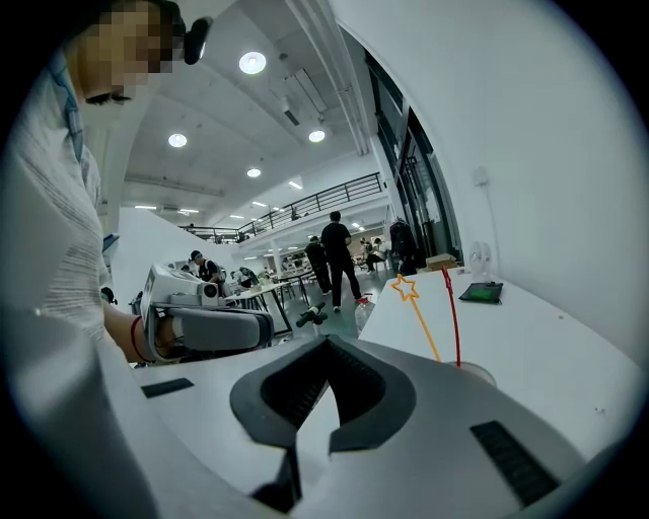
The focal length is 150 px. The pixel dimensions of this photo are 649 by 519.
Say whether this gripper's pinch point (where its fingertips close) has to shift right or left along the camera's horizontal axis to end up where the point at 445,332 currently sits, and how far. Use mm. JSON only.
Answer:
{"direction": "right", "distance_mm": 315}

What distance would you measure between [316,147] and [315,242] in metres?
3.712

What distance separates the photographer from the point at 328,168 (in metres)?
5.047

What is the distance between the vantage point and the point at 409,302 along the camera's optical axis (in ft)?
1.923

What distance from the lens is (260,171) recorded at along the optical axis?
16.654 ft

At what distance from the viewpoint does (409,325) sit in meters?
0.416

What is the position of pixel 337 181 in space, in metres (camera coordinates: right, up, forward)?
(0.346, 2.826, 5.084)

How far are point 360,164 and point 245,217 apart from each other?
16.264 ft

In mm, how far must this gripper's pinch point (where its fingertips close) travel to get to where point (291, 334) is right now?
2320

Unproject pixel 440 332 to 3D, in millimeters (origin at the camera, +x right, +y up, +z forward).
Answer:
(298, -189, 328)

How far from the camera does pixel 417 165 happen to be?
6.856ft

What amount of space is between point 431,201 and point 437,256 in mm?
1291

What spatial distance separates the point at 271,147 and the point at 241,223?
3269mm

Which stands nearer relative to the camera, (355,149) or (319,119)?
(319,119)

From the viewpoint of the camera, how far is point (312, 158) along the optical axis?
4.809m

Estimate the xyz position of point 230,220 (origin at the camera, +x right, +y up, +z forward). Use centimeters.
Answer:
(-413.5, 175.0, 581.0)

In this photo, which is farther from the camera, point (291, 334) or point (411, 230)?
point (411, 230)

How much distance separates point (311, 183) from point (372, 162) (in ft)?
7.511

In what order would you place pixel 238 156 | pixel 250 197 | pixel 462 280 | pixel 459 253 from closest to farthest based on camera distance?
pixel 462 280, pixel 459 253, pixel 238 156, pixel 250 197

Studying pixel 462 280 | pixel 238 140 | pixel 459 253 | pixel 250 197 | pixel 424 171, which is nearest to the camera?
pixel 462 280

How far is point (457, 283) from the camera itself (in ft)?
1.990

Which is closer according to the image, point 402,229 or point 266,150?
point 402,229

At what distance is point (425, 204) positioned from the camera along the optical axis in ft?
7.449

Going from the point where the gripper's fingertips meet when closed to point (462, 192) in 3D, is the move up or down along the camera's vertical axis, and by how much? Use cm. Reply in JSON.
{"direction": "up", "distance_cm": 48.9}

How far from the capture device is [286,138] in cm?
411.0

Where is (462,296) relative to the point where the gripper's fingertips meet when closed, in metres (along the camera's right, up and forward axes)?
(0.496, -0.074, 0.334)

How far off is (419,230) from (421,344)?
327.4 cm
